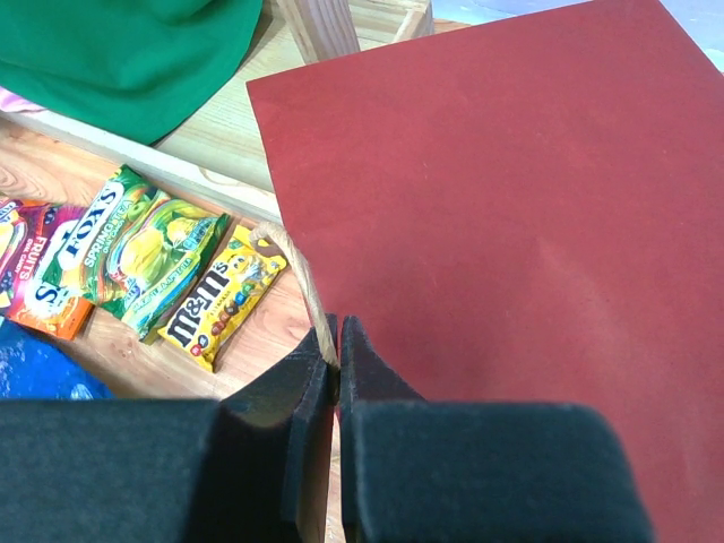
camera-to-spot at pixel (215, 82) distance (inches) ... 18.8
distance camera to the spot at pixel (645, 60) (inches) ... 8.9
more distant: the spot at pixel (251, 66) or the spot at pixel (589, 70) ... spot at pixel (251, 66)
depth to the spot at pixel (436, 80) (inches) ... 8.9
